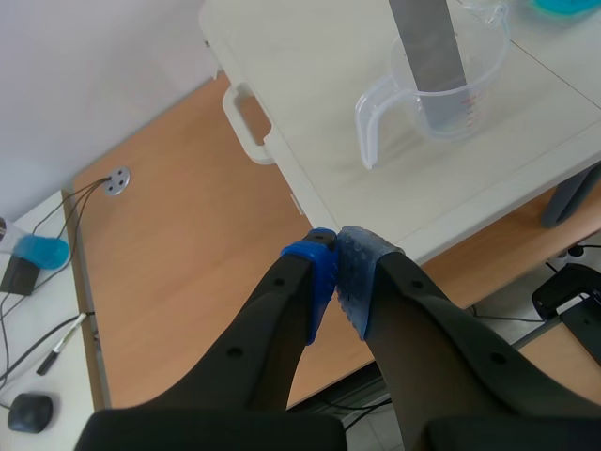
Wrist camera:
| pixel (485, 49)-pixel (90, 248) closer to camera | pixel (485, 49) |
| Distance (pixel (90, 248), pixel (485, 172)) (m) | 0.762 |
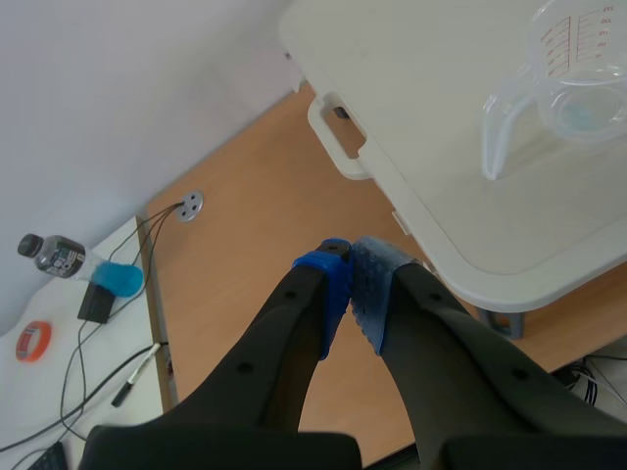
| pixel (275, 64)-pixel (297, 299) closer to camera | pixel (297, 299) |
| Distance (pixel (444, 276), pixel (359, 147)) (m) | 0.190 |
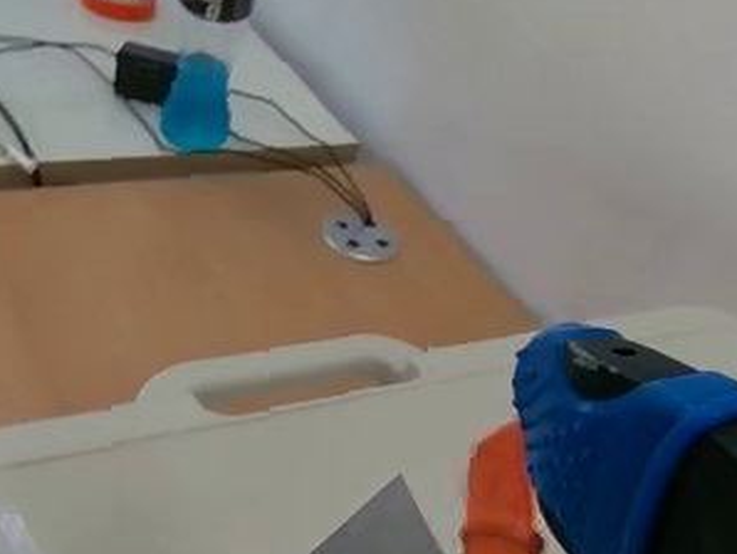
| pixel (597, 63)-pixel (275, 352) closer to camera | pixel (275, 352) |
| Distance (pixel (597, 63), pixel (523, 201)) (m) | 0.141 |
